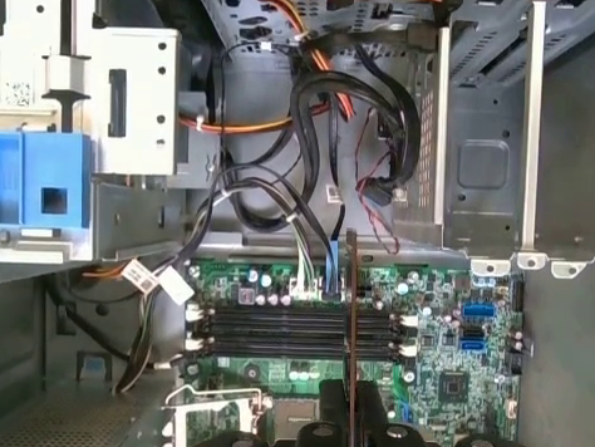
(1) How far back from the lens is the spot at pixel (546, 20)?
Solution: 0.238 m from the camera.
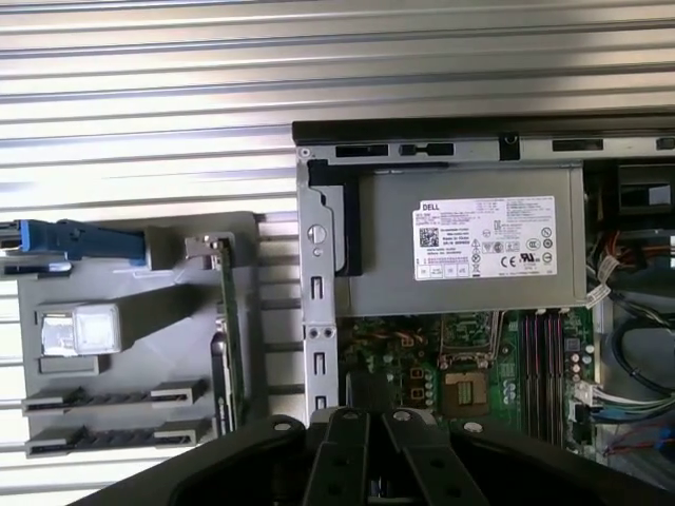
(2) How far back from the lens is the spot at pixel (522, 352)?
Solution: 0.363 m from the camera.
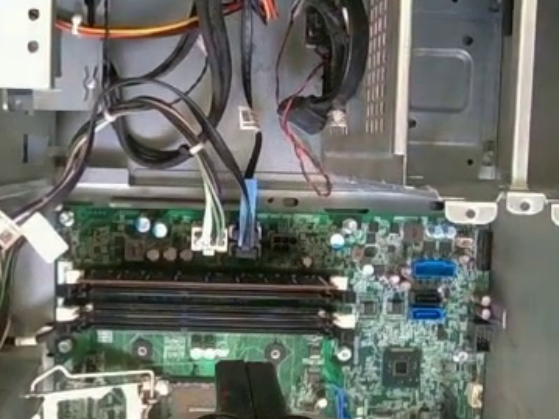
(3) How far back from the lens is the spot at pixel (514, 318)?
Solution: 0.340 m from the camera.
